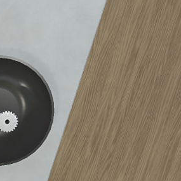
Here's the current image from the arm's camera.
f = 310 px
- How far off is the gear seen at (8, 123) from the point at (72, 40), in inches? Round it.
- Around 5 in.
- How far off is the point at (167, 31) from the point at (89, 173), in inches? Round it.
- Around 30 in.
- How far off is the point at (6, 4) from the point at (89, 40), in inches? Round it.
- Around 5 in.
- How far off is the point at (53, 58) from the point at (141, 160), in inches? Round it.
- Around 49 in.
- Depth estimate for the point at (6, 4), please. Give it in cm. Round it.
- Around 39 cm.
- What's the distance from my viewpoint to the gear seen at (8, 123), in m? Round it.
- Around 0.37 m.
